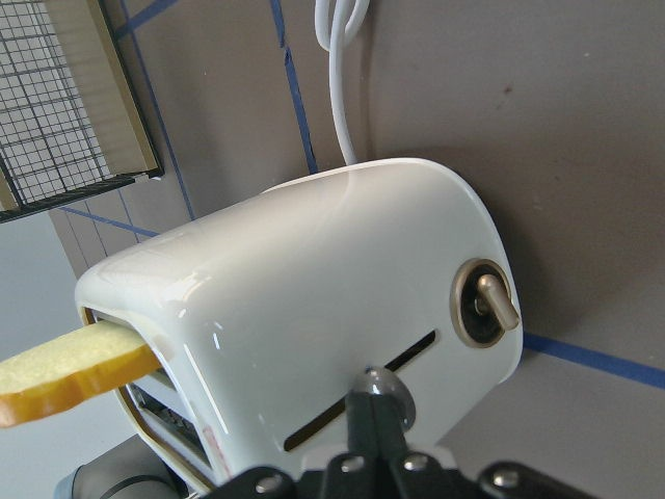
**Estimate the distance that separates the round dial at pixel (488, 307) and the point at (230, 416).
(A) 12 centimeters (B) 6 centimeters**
A

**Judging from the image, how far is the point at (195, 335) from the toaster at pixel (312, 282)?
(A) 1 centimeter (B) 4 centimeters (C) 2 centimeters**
B

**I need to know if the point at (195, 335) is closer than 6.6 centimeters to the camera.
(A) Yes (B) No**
B

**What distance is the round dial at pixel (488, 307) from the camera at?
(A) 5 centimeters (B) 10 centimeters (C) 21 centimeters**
C

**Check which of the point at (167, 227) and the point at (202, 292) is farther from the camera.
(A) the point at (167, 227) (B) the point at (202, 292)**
A

